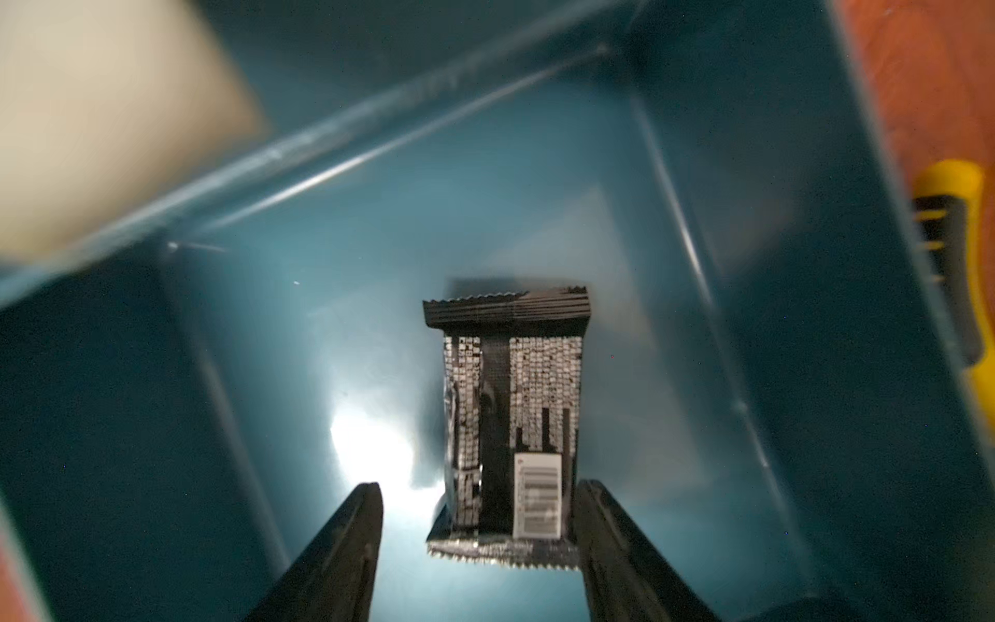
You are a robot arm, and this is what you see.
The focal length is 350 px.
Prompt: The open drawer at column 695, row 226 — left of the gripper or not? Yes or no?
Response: no

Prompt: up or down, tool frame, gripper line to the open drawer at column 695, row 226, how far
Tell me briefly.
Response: Roughly 5.8 centimeters up.

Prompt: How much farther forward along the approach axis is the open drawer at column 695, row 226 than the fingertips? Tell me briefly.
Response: 5.4 centimeters in the pointing direction.

